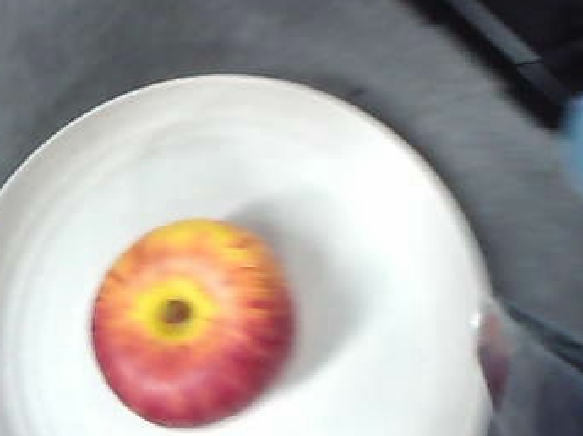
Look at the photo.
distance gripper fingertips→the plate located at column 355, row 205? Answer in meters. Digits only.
0.173
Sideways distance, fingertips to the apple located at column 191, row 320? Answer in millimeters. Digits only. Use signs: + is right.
-13
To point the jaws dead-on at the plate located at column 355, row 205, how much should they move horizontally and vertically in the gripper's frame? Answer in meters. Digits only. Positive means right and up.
0.049, -0.049
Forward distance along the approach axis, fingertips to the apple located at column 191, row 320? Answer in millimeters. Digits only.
90
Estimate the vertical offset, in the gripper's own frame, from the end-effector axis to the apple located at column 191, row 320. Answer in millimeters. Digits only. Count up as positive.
-58
